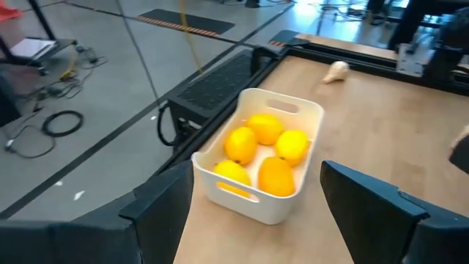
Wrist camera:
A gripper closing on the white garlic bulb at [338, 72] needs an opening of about 4.2 cm.
